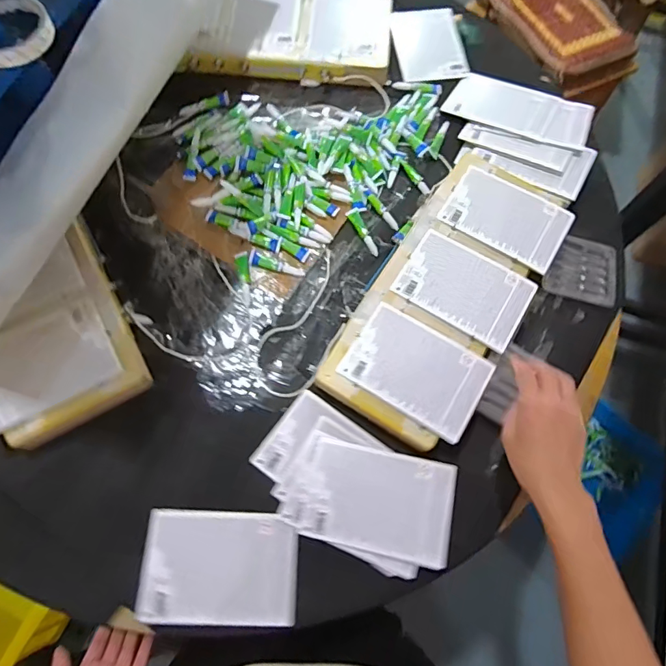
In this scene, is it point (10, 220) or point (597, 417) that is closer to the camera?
point (10, 220)

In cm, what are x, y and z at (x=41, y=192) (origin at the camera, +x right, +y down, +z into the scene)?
(-32.5, -15.7, 50.1)

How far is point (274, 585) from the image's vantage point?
1.678 ft

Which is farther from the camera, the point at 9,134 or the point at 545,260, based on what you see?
the point at 545,260

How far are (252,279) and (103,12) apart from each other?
0.359m

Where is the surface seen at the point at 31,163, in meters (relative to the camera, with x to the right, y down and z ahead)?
(-0.334, -0.188, 0.498)

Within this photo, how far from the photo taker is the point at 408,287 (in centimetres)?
60.7

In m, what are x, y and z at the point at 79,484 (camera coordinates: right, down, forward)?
(-0.311, 0.185, 0.551)

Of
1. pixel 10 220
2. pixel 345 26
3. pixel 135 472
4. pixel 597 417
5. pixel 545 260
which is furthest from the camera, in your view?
pixel 597 417

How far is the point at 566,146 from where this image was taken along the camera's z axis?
2.312 feet

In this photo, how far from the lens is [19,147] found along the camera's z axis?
50.0 cm

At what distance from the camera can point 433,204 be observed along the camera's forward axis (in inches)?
25.77

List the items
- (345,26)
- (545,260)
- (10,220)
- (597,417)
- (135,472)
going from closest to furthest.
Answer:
(10,220)
(135,472)
(545,260)
(345,26)
(597,417)

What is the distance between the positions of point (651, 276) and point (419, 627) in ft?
4.363

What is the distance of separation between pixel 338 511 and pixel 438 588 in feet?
3.005

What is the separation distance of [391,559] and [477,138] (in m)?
0.637

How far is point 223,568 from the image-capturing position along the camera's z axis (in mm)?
518

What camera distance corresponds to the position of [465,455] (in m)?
0.568

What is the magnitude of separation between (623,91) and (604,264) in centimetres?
157.8

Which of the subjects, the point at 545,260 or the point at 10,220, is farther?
the point at 545,260

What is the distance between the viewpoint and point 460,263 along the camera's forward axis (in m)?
0.622

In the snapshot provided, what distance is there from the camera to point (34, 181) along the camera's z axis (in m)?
0.498

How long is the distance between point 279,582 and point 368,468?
0.163 m
